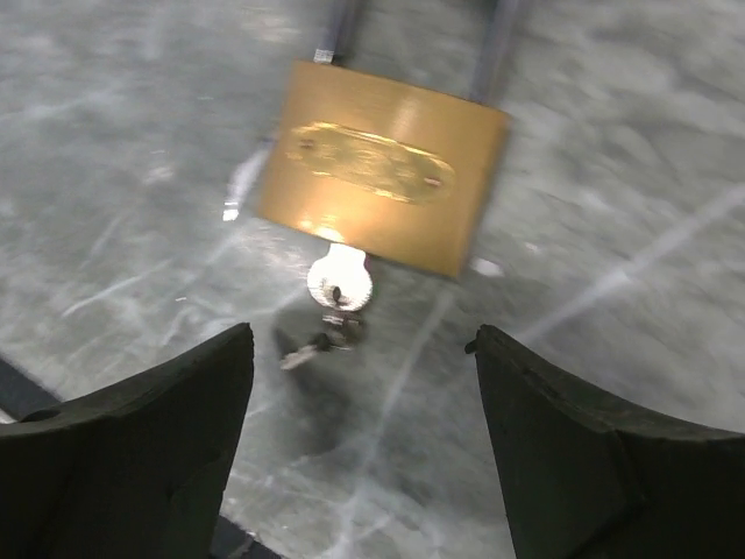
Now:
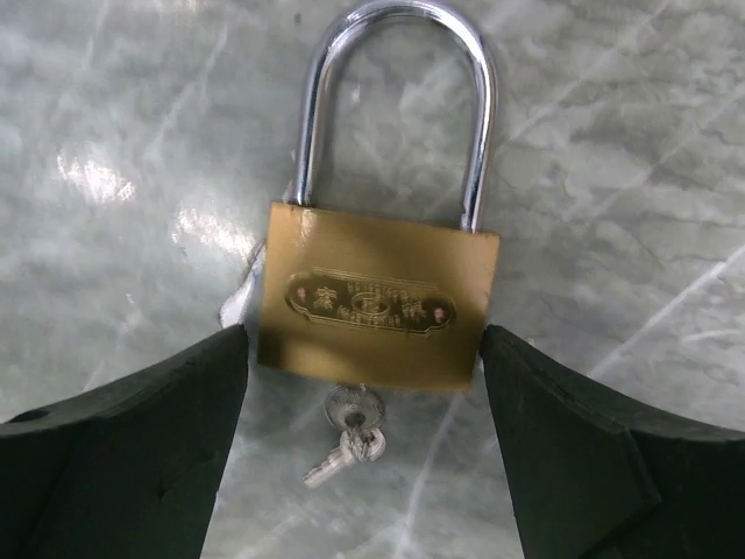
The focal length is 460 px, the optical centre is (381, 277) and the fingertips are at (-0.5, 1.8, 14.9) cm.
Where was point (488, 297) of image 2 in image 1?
[487, 177]
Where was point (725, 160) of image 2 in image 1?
out of view
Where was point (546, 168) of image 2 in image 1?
[563, 63]
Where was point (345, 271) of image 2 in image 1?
[351, 128]
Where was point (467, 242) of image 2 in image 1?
[473, 113]
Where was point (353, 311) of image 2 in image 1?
[351, 169]
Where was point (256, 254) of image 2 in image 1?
[275, 121]
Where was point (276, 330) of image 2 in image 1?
[273, 180]
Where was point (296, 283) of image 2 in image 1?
[303, 135]
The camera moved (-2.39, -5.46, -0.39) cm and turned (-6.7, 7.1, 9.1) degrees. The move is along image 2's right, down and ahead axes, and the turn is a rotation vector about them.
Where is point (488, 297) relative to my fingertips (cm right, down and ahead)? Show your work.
Same point in image 1: (487, 177)
Lens distortion: small
Corrected for the turn = (487, 177) rotated by (6.7, -7.1, -9.1) degrees = (410, 110)
Disparity in y = 110 - 297 = -187 px
Pixels from centre = 110 - 277 = -167 px
Depth = (focal length * move down - pixels from centre * move ahead) / disparity = (460 * (-5.46) - (-167) * (-0.39)) / (-187) = (-2511.6 - 65.13) / (-187) = -2576.73 / (-187) = 13.8 cm
Right of the camera = (x - centre x) * depth / focal length = (488 - 381) * 13.8 / 460 = 3.2 cm
Down from the camera = (y - centre y) * depth / focal length = (297 - 277) * 13.8 / 460 = 0.6 cm
Offset = (right, down, depth) - fingertips = (3.2, 0.6, 13.8) - (-0.5, 1.8, 14.9) = (3.7, -1.2, -1.1) cm
If I closed now, would that point be between the fingertips? maybe
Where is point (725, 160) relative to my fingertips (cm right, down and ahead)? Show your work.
Same point in image 1: out of view, so can't triangulate
Estimated depth ~ 13.8 cm
Right of the camera ~ 10.5 cm
Down from the camera ~ -3.6 cm
Offset = (right, down, depth) - fingertips = (10.5, -3.6, 13.8) - (-0.5, 1.8, 14.9) = (11.0, -5.4, -1.1) cm
If I closed now, would that point be between the fingertips? no
